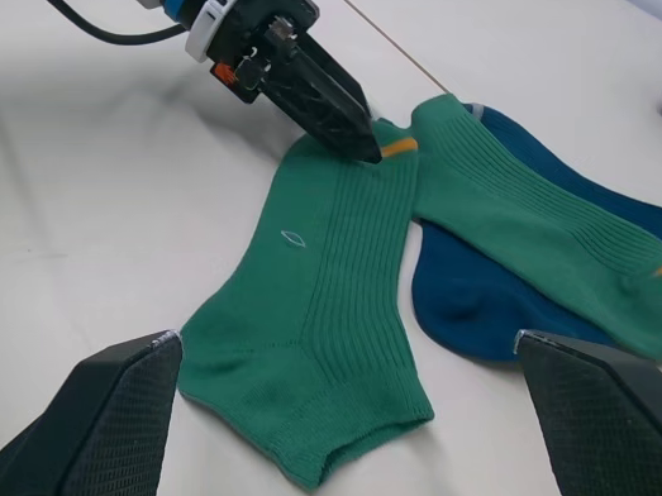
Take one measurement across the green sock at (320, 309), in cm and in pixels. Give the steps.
Actual span ≈ 9.5 cm
Edge pixels: (192, 317), (397, 305)
Span in the image = √((397 − 192)² + (317 − 305)²) = 205 px
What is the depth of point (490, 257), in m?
0.272
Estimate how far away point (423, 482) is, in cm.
18.7
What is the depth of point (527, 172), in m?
0.301
